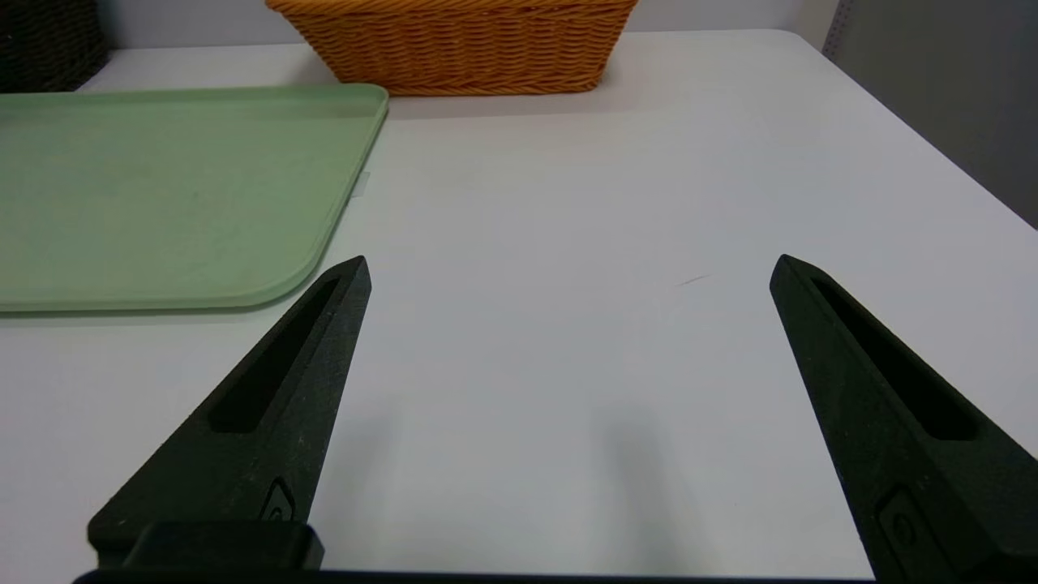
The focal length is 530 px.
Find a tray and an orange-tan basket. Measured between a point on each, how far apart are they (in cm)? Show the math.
Tray: at (161, 187), depth ≈ 34.9 cm
Orange-tan basket: at (455, 49), depth ≈ 41.6 cm
Difference across the image ≈ 22.5 cm
Depth difference = 41.6 − 34.9 = 6.7 cm
Straight-line distance = √(difference across the image² + depth difference²) = √(22.5² + 6.7²) = 23.5 cm
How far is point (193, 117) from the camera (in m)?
0.430
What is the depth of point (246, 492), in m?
0.066
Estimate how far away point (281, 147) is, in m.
0.387
